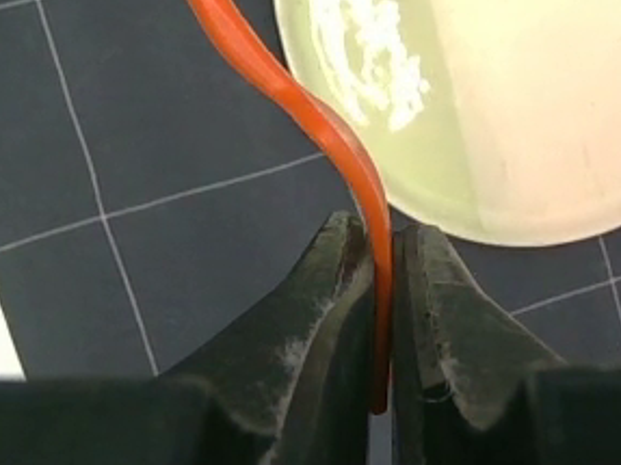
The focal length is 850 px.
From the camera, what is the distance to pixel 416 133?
33.9 cm

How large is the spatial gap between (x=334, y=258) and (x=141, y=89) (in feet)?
0.767

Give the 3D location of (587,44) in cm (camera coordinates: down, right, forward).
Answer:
(-7.8, 11.6, 34.0)

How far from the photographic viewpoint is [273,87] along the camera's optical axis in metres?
0.123

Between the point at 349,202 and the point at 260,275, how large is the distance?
46mm

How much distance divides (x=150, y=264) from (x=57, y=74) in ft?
0.267

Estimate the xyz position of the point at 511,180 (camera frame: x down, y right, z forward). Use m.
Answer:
(-0.021, 0.083, 0.344)

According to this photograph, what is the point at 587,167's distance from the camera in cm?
34.6

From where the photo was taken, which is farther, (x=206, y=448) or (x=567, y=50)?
(x=567, y=50)

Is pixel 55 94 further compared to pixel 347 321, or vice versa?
pixel 55 94

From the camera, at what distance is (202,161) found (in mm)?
338

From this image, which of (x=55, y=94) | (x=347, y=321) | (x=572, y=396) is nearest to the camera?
(x=572, y=396)

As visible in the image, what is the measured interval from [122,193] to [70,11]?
0.238 ft

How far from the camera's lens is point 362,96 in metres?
0.336

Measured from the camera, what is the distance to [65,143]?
33.4 centimetres

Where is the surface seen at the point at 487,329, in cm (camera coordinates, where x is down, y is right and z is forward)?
(1.0, 1.9, 9.2)

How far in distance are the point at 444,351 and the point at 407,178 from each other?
258mm

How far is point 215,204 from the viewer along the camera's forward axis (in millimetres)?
340

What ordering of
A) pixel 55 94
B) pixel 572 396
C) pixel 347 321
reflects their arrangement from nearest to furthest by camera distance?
pixel 572 396 < pixel 347 321 < pixel 55 94

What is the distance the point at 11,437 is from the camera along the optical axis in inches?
1.31

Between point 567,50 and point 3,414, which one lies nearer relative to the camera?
point 3,414

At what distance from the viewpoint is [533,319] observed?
0.359 metres

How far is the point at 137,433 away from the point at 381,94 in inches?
12.27
